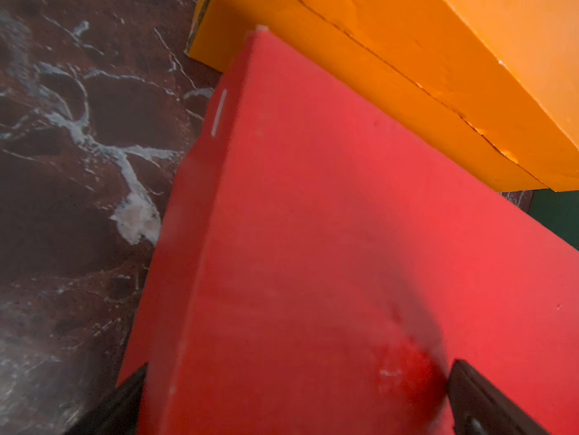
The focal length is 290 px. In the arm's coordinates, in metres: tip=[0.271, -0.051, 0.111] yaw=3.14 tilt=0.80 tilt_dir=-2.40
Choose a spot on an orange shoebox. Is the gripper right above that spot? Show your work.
Orange shoebox: at (475, 43)
Going straight down, the gripper lands at: (304, 373)
Error right in the picture: about 0.074 m
Error up in the picture: about 0.119 m
Picture right, in the arm's axes = (cos(yaw), sin(yaw)) = (cos(3.14), sin(3.14)) = (-1.000, 0.002)
Picture up, in the arm's axes = (-sin(yaw), cos(yaw)) = (-0.002, -1.000)
Move = error right * picture right + error up * picture up = 0.074 * (-1.000, 0.002) + 0.119 * (-0.002, -1.000) = (-0.074, -0.119) m
Target = tip + move = (0.271, -0.051) + (-0.074, -0.119) = (0.197, -0.170) m
Distance to move = sqrt((-0.074)^2 + (-0.119)^2) = 0.140 m
Lined up (within 0.02 m)? 0.140 >= 0.02, so no
